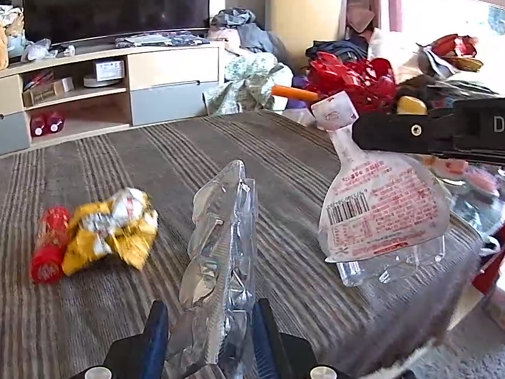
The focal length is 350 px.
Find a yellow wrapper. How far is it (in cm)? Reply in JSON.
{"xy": [121, 224], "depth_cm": 29.8}
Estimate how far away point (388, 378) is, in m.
0.546
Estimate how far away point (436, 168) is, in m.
0.490
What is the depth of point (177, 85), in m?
1.581
